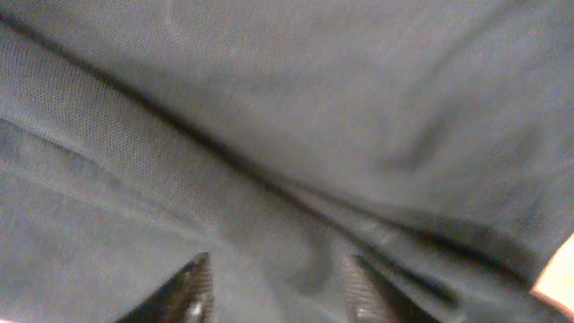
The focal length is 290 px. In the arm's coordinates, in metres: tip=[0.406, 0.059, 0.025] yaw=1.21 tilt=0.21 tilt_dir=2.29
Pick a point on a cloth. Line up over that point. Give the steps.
Cloth: at (282, 135)
Spot straight below the gripper: (276, 222)
Error right in the picture ≈ 0.003 m
Error up in the picture ≈ 0.037 m
Picture right, in the arm's axes = (cos(yaw), sin(yaw)) = (cos(1.21), sin(1.21)) = (0.353, 0.936)
Picture up, in the arm's axes = (-sin(yaw), cos(yaw)) = (-0.936, 0.353)
Move = error right * picture right + error up * picture up = 0.003 * (0.353, 0.936) + 0.037 * (-0.936, 0.353) = (-0.034, 0.016) m
New position = tip + move = (0.406, 0.059) + (-0.034, 0.016) = (0.372, 0.075) m
Distance to move = sqrt((-0.034)^2 + 0.016^2) = 0.038 m
Lined up already (within 0.02 m)? 0.038 >= 0.02, so no
